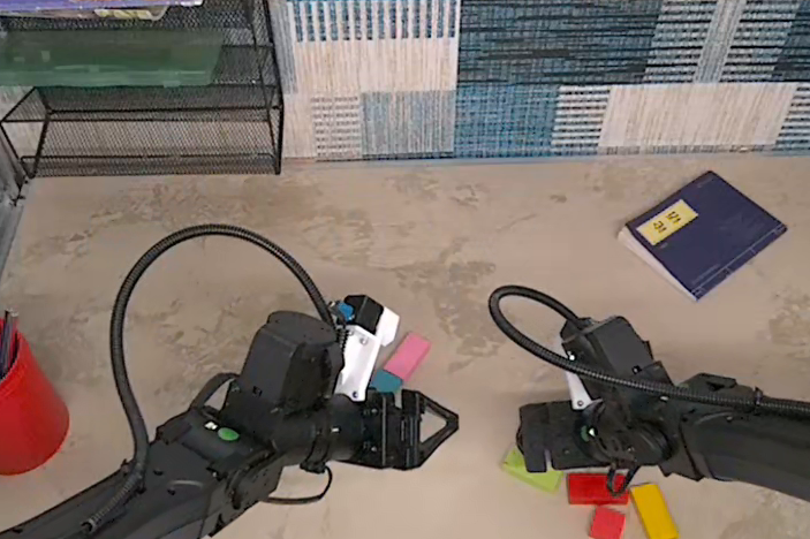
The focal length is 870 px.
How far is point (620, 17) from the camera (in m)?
1.105
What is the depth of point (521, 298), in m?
0.843
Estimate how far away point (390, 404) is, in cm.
74.2
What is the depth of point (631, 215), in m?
1.167
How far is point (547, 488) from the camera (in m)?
0.919
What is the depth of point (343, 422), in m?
0.738
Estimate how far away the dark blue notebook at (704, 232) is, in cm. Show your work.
Endpoints: (672, 192), (736, 271)
True span: about 13.2 cm
Span in the image = sqrt((736 - 672)^2 + (271 - 192)^2) = 102 px
Distance from the camera = focal length * true span / span in the image = 870 * 13.2 / 102 = 112.6 cm
